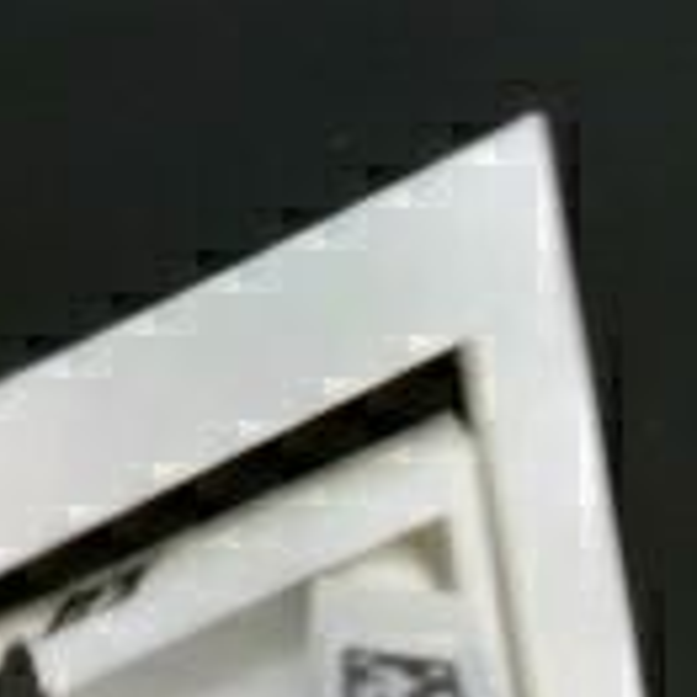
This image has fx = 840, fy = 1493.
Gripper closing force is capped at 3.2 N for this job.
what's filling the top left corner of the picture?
plain dark surface
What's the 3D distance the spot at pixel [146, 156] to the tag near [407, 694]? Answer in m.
0.098 m
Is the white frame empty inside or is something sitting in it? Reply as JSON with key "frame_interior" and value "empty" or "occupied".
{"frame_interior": "occupied"}
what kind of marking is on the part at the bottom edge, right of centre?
black-and-white blocky code pattern
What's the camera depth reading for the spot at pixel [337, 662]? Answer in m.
0.140 m
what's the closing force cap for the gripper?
3.2 N
